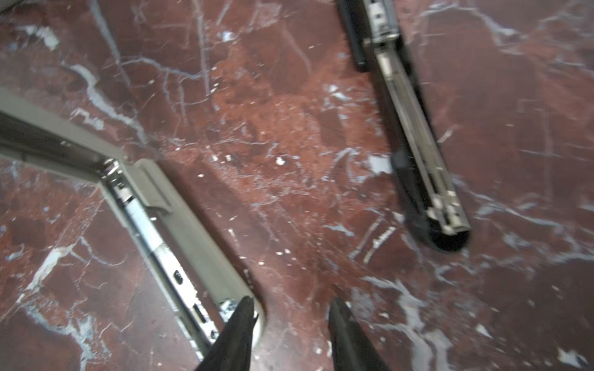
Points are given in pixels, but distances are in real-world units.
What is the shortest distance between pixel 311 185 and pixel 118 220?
0.154 meters

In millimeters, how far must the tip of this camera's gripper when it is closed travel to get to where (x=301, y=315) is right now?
60

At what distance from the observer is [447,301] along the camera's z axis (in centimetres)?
13.9

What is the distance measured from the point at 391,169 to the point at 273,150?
0.092 m

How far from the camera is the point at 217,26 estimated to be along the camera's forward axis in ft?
0.641

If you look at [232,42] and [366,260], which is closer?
[366,260]

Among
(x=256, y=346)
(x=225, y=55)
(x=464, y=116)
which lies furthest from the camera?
(x=225, y=55)

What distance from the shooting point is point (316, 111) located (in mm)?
172

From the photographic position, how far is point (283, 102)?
176 mm

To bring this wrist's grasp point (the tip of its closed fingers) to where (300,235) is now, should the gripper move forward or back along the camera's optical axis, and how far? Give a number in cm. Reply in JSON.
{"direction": "forward", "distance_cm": 6.0}

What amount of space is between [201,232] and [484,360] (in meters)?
0.201

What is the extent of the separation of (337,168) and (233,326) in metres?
0.120

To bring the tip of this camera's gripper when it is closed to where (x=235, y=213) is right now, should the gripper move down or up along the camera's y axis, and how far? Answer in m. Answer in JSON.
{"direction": "up", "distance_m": 0.031}

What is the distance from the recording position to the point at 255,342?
0.468 feet

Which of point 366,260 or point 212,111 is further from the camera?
point 212,111

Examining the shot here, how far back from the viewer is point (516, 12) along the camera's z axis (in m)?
0.176

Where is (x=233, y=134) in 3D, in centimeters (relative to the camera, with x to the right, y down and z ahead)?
(-4.6, -4.0, 17.3)

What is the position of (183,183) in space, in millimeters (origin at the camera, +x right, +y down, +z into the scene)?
(-85, -3, 168)

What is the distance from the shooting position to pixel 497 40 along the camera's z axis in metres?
0.172

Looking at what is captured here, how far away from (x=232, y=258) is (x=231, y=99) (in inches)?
4.84

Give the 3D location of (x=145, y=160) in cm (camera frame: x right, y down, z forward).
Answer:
(-11.7, -2.0, 17.1)

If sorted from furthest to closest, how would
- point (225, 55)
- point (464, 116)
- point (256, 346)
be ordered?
point (225, 55)
point (464, 116)
point (256, 346)

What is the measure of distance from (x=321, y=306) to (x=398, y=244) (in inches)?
2.66

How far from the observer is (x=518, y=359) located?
13.1 cm

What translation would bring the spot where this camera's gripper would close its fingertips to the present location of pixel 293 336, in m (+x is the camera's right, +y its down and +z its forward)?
(0.004, 0.045, 0.048)

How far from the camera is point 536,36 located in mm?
170
